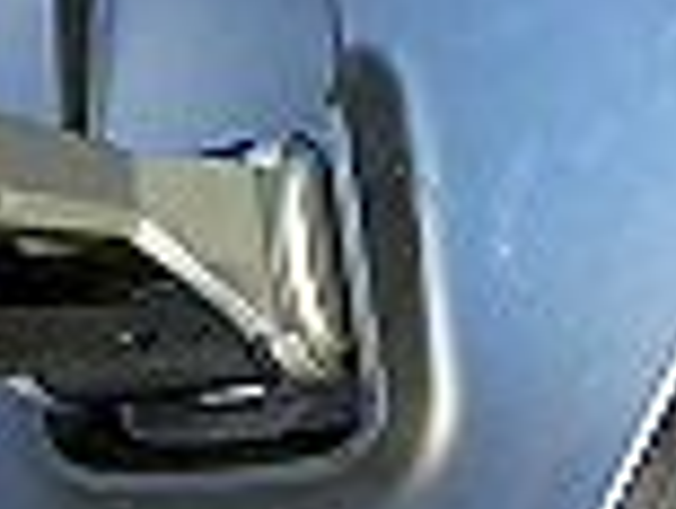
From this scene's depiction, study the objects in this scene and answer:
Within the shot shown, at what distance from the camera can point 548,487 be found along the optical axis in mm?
378

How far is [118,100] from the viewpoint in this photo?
0.52 metres

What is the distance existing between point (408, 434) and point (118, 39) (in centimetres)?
33.3

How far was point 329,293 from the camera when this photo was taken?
37.0 centimetres

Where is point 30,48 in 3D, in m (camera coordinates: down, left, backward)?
(-0.138, 0.207, -0.514)

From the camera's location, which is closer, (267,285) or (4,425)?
(267,285)

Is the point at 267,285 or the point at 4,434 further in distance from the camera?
the point at 4,434

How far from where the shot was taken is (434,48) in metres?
0.43

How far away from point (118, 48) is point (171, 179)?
28.5 cm

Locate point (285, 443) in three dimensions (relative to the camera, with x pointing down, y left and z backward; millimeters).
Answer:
(109, 31, -434)

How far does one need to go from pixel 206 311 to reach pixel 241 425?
17.2cm

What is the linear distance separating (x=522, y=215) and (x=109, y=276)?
0.22 meters

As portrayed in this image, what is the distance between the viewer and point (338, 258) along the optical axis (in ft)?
1.27

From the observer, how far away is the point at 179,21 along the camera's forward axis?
517mm

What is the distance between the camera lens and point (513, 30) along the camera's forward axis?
1.368 feet

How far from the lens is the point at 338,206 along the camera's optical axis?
1.283 feet

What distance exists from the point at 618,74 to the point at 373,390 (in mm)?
199

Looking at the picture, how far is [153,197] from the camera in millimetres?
271

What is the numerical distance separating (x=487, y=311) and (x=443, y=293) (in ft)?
0.08

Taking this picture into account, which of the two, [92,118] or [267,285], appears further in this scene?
[92,118]

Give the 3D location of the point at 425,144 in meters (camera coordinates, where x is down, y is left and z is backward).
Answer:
(-0.058, -0.046, -0.419)
